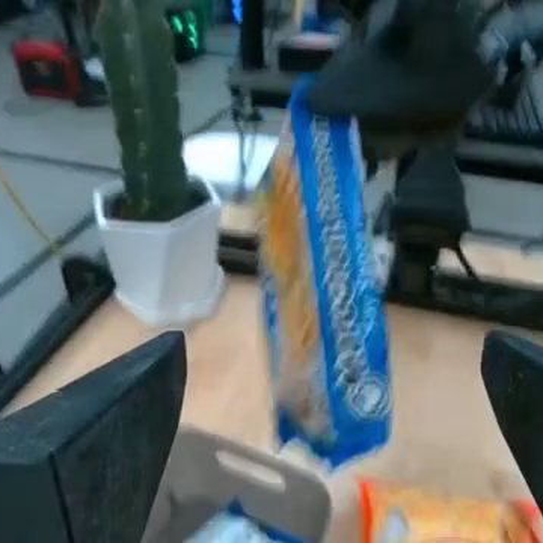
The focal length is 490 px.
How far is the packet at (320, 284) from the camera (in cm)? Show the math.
Actual size ≈ 13.2 cm
Edge pixels: (299, 84), (340, 463)
Apparent size = √((340 − 299)² + (463 − 84)²) = 381 px
Depth = focal length × actual size / apparent size = 490 × 13.2 / 381 = 17.0 cm
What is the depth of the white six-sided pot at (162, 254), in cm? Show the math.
Actual size ≈ 11.9 cm
Edge pixels: (106, 255), (216, 250)
Apparent size = √((216 − 106)² + (255 − 250)²) = 110 px
Depth = focal length × actual size / apparent size = 490 × 11.9 / 110 = 53.0 cm
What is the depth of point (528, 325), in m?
0.586
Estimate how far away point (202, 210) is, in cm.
51.4
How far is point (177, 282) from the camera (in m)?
0.541
